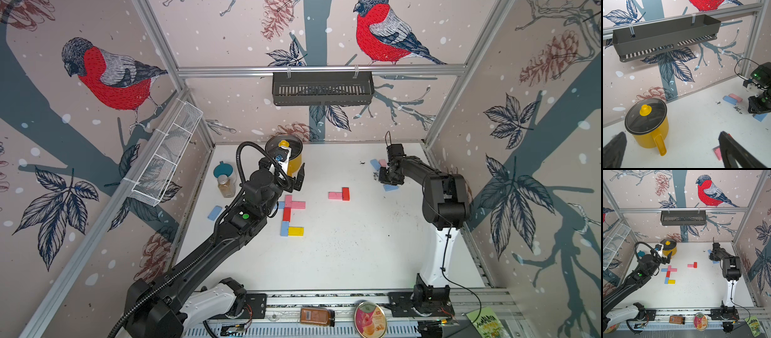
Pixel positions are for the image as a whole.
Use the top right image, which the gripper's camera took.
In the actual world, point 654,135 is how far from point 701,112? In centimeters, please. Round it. ~29 cm.
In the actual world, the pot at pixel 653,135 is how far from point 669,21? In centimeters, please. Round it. ~42 cm.
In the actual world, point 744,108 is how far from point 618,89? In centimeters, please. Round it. ~67 cm.
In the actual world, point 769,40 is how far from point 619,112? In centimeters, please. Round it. ~98 cm.
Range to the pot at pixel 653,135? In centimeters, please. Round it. ~31 cm.
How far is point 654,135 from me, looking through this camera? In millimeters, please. ~305 mm.
